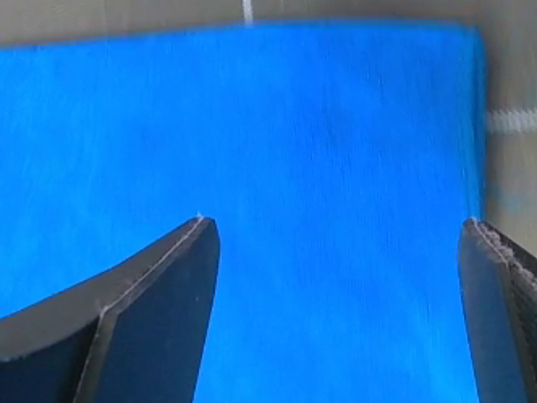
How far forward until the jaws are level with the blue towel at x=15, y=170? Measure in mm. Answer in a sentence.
To be level with the blue towel at x=15, y=170, the gripper must still advance 68 millimeters.

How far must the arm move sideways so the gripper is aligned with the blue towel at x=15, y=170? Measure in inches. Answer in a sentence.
With respect to the gripper tips, the lateral displacement of the blue towel at x=15, y=170 is 4.9 inches to the left.

